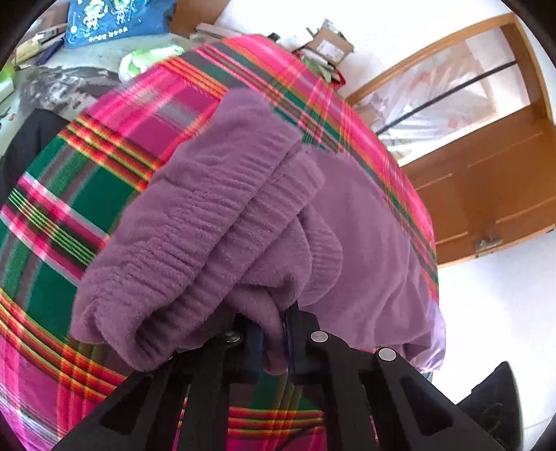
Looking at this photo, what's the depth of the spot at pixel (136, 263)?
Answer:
6.6cm.
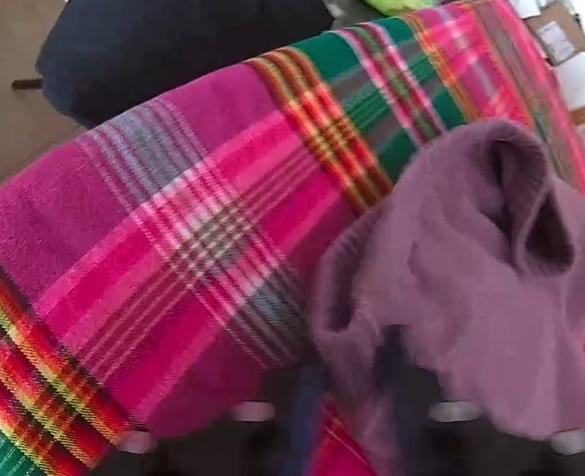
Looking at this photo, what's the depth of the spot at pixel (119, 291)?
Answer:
10.0cm.
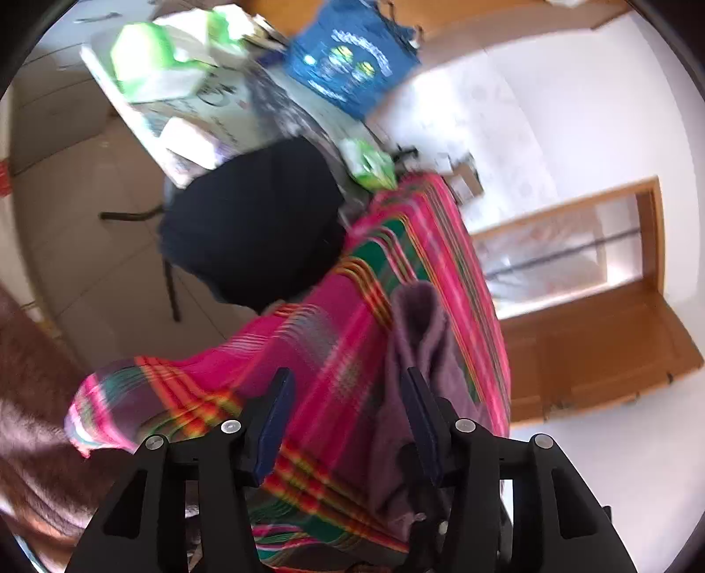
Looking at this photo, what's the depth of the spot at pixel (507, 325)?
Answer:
184.4cm.
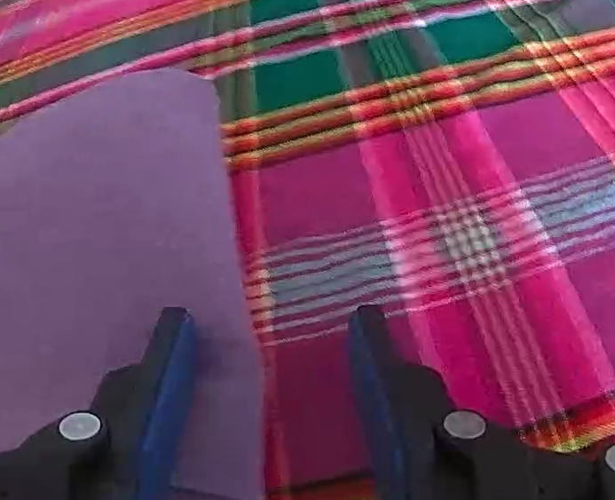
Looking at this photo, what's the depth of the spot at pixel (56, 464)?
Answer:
6.8cm.
